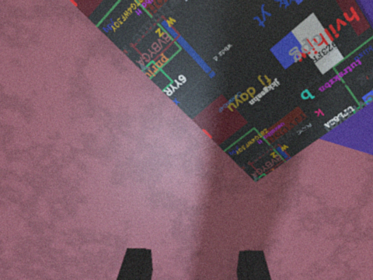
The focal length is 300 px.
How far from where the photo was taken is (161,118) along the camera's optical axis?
266mm

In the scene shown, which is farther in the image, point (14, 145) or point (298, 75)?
point (14, 145)

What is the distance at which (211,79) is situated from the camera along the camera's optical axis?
23.6 centimetres

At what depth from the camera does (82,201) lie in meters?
0.31

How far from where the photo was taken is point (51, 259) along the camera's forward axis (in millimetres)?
357

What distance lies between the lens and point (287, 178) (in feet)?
0.96

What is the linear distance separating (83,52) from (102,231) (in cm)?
19.4

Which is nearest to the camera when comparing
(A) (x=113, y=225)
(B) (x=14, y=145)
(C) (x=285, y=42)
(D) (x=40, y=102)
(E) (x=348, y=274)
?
(C) (x=285, y=42)

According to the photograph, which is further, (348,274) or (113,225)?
(348,274)

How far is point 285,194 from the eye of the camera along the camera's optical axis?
11.88 inches

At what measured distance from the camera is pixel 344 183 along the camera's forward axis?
293 mm

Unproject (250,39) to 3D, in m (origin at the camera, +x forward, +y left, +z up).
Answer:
(0.220, -0.048, 0.075)

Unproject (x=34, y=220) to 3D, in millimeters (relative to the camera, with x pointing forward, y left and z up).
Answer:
(328, 162, -86)

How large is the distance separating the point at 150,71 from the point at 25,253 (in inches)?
10.57

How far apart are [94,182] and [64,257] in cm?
12.0

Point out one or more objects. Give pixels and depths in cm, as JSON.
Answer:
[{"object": "book", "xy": [253, 67], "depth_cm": 23.0}]

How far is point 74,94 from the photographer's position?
0.26m

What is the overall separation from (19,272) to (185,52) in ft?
1.09
